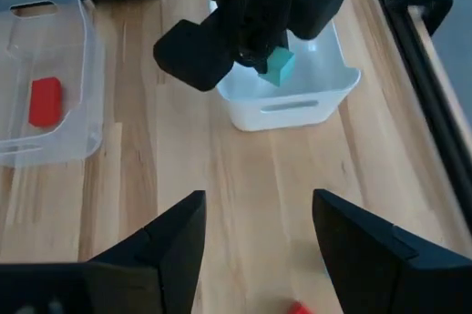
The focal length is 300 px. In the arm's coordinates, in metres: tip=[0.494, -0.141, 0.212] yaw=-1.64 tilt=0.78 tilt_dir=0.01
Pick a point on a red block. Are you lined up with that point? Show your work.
Red block: at (46, 86)
Going straight down, the gripper lands at: (260, 253)
Offset right in the picture ≈ -0.270 m
Offset up in the picture ≈ 0.200 m
Picture right, in the arm's axes = (cos(yaw), sin(yaw)) = (cos(-1.64), sin(-1.64)) = (-0.069, -0.998)
Picture up, in the arm's axes = (-sin(yaw), cos(yaw)) = (0.998, -0.069)
Move = offset right * picture right + offset up * picture up = -0.270 * (-0.069, -0.998) + 0.200 * (0.998, -0.069) = (0.218, 0.256) m
New position = tip + move = (0.494, -0.141) + (0.218, 0.256) = (0.712, 0.115) m
Distance to move = sqrt(0.218^2 + 0.256^2) = 0.336 m
Lined up (within 0.02 m)? 0.336 >= 0.02, so no
